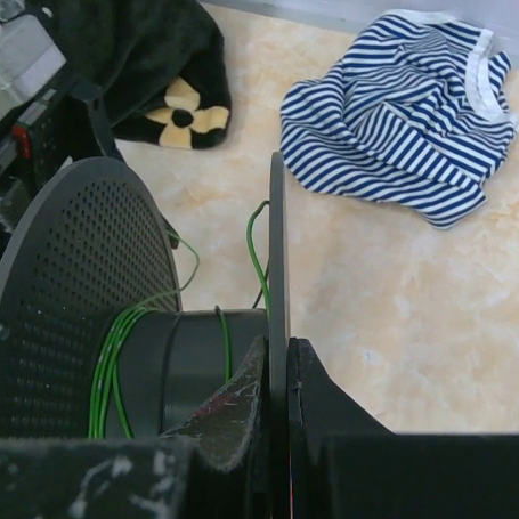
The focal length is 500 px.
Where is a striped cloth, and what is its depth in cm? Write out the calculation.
Position in the image: (402, 126)
Opposite edges: (306, 81), (510, 141)
Apparent size = √((510 - 306)² + (141 - 81)²) = 213 px
True size ≈ 21.6 cm
Distance from the camera = focal length × true size / apparent size = 500 × 21.6 / 213 = 50.7 cm
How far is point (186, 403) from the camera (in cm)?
15.7
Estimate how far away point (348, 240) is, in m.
0.496
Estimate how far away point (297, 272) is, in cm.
49.2
